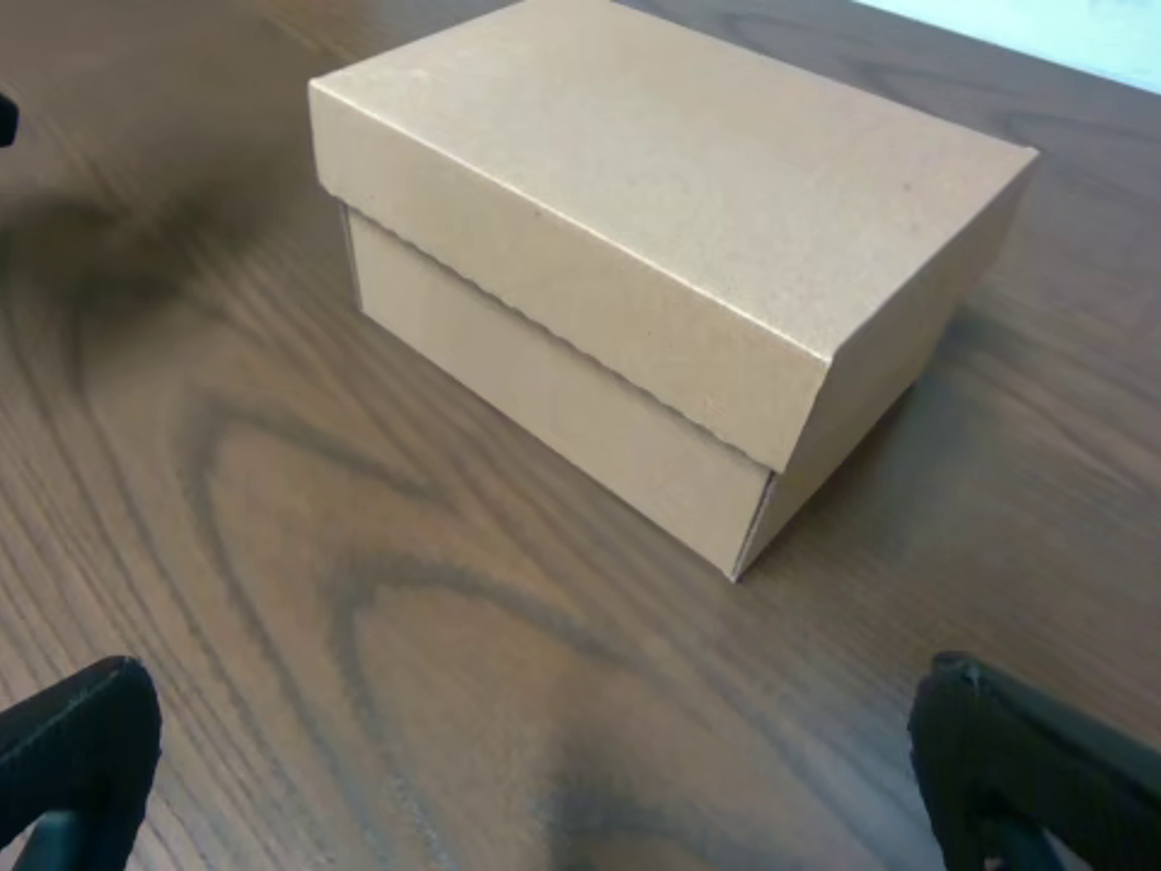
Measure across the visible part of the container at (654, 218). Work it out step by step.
Physical span ≈ 15.8 cm
Edge pixels: (488, 402), (744, 49)
Span in the image = √((744 − 488)² + (402 − 49)²) = 436 px
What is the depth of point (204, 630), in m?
0.241
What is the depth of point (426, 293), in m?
0.289
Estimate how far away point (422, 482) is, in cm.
28.0
